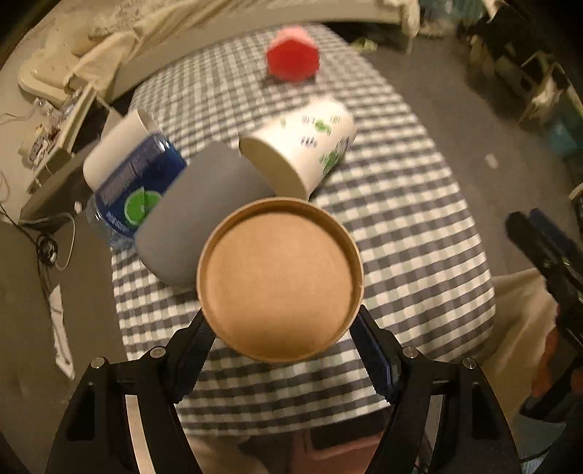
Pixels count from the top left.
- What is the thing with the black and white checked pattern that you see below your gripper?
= A checked cloth
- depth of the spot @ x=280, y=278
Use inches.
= 3.5
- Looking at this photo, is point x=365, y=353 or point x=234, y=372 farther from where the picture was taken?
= point x=234, y=372
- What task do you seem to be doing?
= You seem to be picking up or moving a round orange-brown object over a checked surface.
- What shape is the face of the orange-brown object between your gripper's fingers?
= Round
